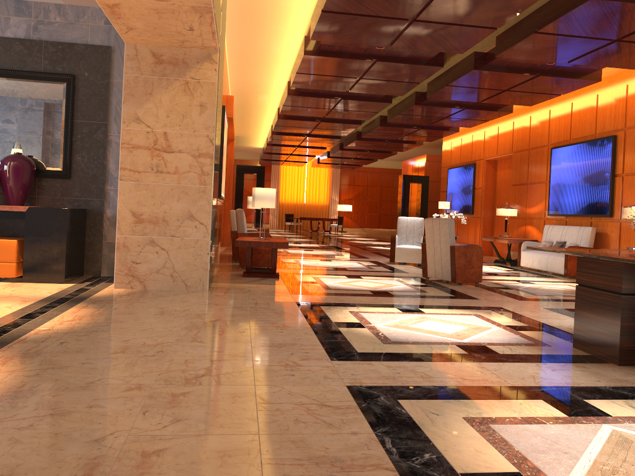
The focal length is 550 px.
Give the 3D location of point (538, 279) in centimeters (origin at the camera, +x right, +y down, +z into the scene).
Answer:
(375, 108, 932)

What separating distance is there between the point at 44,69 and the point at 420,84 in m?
8.71

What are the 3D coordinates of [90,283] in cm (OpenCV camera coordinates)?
(-266, 79, 642)

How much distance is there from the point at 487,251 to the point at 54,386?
13665mm

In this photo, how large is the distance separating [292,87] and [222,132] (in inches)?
111

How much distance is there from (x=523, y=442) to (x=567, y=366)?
152 cm

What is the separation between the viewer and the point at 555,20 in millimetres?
6298

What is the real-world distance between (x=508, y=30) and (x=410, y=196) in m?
16.3

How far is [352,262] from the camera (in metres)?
11.0

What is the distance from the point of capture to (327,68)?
882 centimetres

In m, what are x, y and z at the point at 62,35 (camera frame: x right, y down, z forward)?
(-3.26, -2.31, 7.03)

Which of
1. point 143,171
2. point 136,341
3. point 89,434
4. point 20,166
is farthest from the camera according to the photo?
point 20,166

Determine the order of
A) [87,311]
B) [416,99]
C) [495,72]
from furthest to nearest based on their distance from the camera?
[416,99] → [495,72] → [87,311]

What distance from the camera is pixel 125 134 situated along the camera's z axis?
6.11 metres

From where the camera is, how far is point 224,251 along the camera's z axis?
479 inches

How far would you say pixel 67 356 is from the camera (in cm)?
335

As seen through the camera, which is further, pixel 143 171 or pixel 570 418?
pixel 143 171

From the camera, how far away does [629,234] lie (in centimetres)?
929

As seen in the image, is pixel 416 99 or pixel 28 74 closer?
pixel 28 74

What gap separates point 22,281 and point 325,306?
11.4 feet

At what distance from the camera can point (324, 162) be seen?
971 inches

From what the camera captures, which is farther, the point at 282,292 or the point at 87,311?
the point at 282,292

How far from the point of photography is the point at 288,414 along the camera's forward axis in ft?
8.40
